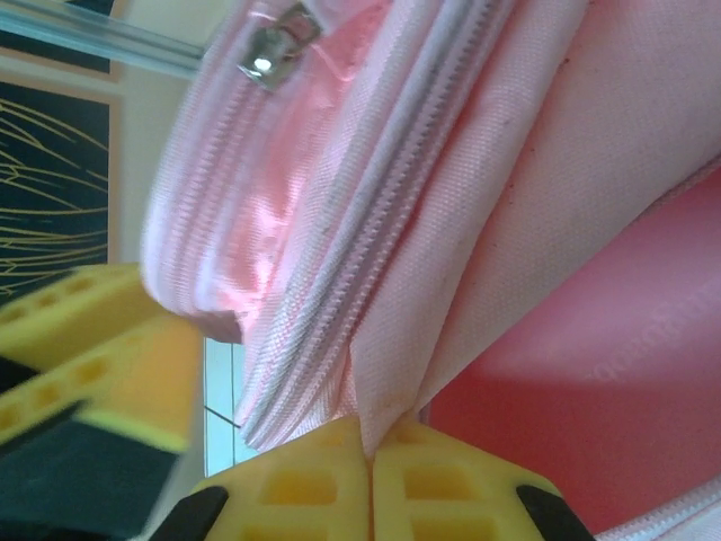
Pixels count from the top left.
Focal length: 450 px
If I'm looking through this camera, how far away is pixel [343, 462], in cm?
Close to 7 cm.
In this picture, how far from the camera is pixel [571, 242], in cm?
It's 8 cm away.
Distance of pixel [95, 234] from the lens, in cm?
It's 62 cm away.
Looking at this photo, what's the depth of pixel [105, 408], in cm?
It's roughly 11 cm from the lens.
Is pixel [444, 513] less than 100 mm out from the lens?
yes
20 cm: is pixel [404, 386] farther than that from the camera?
no
